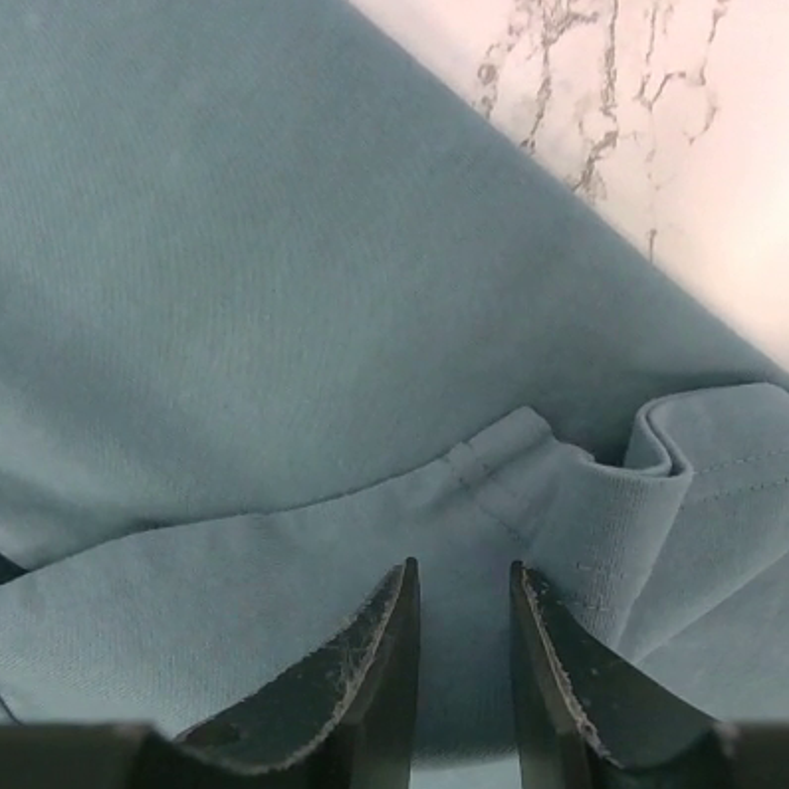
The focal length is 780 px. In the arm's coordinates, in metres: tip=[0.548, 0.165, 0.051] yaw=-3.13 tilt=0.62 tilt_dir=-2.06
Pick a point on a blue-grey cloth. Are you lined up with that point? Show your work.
Blue-grey cloth: at (226, 328)
Going straight down, the gripper lands at: (422, 528)
Offset right in the picture ≈ -0.036 m
Offset up in the picture ≈ 0.046 m
Picture right, in the arm's axes = (cos(yaw), sin(yaw)) = (cos(-3.13), sin(-3.13)) = (-1.000, -0.012)
Picture up, in the arm's axes = (-sin(yaw), cos(yaw)) = (0.012, -1.000)
Move = offset right × picture right + offset up × picture up = -0.036 × (-1.000, -0.012) + 0.046 × (0.012, -1.000) = (0.037, -0.046) m
Target = tip + move = (0.548, 0.165) + (0.037, -0.046) = (0.585, 0.119) m
Length of the move = √(0.037² + (-0.046)²) = 0.059 m
Lined up (within 0.02 m)? 0.059 ≥ 0.02, so no
